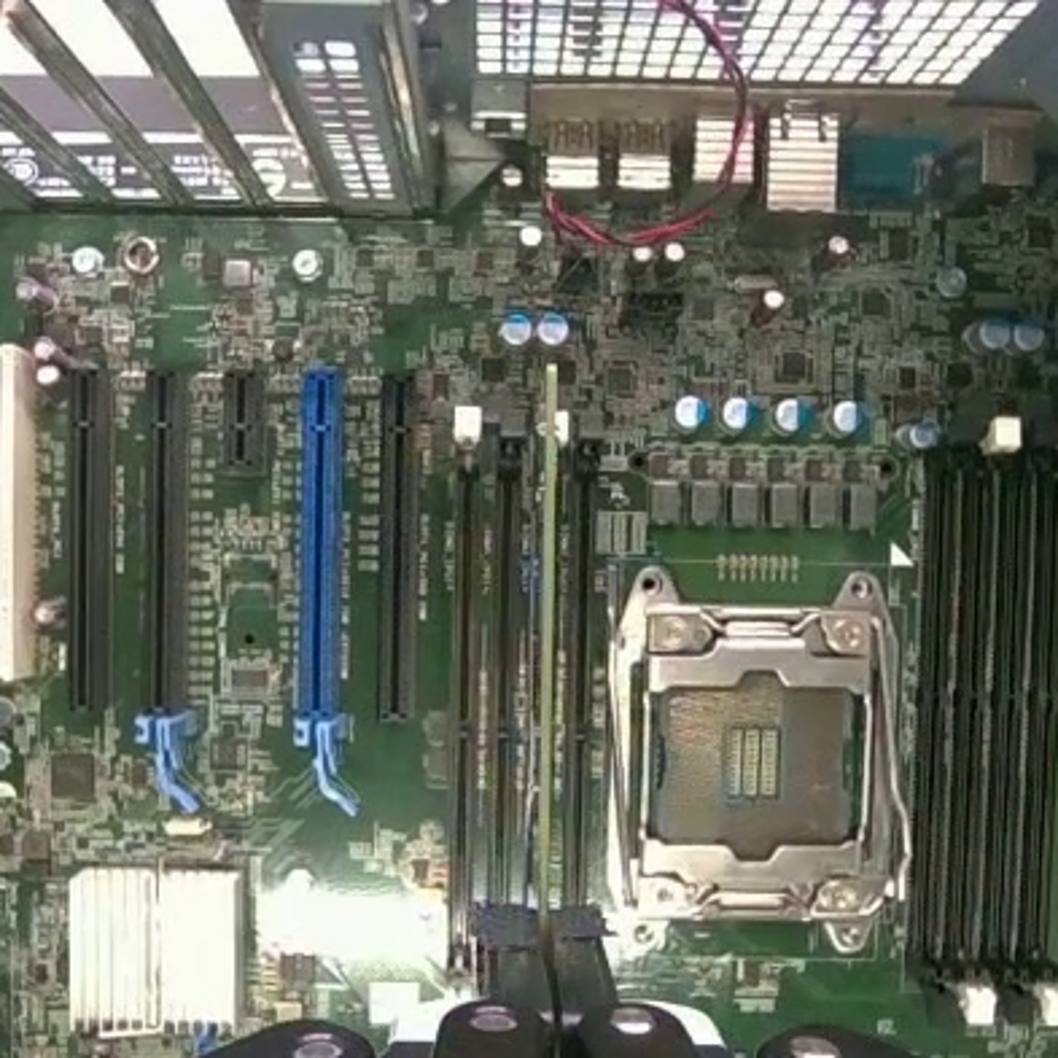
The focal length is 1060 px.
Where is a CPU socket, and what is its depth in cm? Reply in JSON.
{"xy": [757, 808], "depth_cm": 28.2}
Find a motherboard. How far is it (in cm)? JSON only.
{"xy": [386, 580], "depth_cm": 27.9}
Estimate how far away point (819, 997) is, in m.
0.287
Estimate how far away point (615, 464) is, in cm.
28.1
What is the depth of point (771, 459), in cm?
28.0
